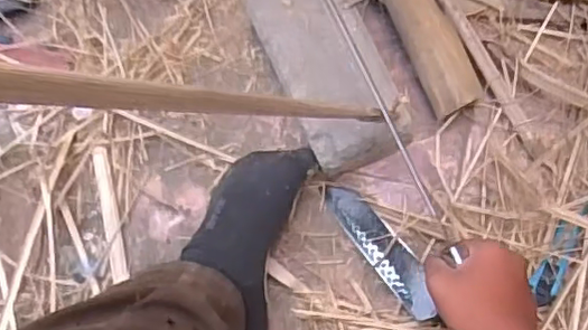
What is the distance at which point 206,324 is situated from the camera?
0.533 meters

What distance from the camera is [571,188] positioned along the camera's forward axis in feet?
2.037

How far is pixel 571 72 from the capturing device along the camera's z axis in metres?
0.659

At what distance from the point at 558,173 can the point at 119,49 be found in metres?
0.484

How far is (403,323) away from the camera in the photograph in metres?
0.628

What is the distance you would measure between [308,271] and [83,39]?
34.1 centimetres

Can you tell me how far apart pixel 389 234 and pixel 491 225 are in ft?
0.349

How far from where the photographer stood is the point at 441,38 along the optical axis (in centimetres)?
64.4

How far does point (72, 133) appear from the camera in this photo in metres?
0.757

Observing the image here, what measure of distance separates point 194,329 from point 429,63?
34.2 cm

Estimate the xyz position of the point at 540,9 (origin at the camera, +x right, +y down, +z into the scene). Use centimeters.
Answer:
(26.3, -16.8, 66.3)

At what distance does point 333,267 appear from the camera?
26.45 inches

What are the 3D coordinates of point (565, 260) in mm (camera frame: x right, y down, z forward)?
(271, 94, 593)

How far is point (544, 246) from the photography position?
61.3 cm

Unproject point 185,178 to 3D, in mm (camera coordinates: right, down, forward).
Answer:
(-111, 18, 740)

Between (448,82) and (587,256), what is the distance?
227 millimetres

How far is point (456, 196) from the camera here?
0.660 meters
